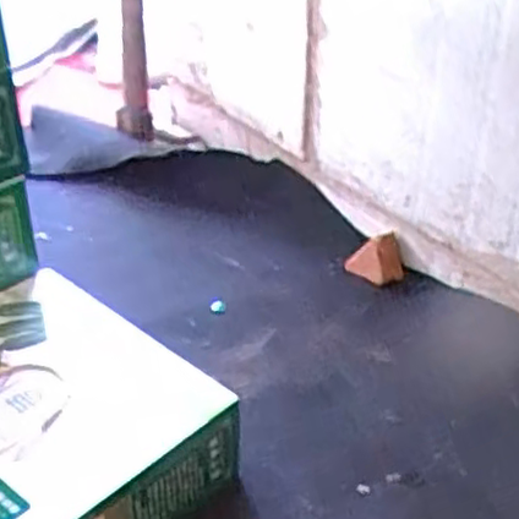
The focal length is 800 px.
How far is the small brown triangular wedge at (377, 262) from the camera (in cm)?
132.7
